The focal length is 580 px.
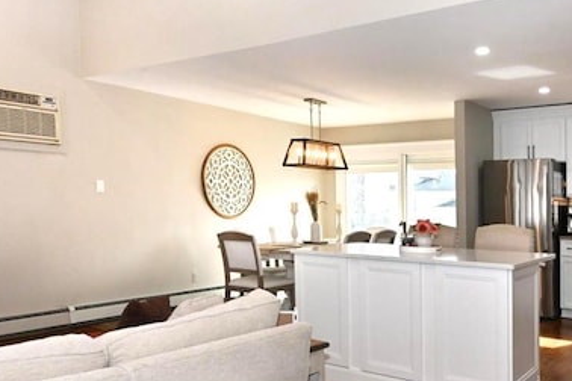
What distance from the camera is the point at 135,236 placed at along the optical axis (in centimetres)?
611

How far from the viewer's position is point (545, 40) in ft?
12.3

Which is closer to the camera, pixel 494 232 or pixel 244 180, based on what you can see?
pixel 494 232

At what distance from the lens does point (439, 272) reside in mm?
3497

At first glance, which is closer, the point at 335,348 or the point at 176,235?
the point at 335,348

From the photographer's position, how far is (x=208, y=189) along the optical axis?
6856 mm

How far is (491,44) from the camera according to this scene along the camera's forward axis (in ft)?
12.9

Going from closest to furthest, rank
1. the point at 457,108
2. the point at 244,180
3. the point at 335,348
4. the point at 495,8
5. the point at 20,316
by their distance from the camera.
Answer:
the point at 495,8
the point at 335,348
the point at 20,316
the point at 457,108
the point at 244,180

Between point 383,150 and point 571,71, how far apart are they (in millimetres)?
3710

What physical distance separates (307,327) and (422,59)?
2.71 meters

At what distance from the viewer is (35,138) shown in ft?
17.3

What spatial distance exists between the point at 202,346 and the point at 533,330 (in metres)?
2.39

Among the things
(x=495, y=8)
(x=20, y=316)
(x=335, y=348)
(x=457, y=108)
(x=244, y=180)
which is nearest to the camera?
(x=495, y=8)

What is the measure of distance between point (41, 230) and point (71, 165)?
66 centimetres

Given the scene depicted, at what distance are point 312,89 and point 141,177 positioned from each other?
6.60 ft

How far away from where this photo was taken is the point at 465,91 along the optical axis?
18.3 feet

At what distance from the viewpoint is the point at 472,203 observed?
615 centimetres

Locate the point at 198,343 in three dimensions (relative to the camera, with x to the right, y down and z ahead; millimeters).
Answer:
(-308, 551, 2110)

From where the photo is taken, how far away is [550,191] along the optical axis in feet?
19.2

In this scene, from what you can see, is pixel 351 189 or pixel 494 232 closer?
pixel 494 232

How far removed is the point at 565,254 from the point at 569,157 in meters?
1.08

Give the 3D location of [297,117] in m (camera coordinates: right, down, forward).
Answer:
(0.16, -0.99, 7.79)

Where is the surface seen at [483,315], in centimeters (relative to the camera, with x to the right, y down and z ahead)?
(116, 73, 330)
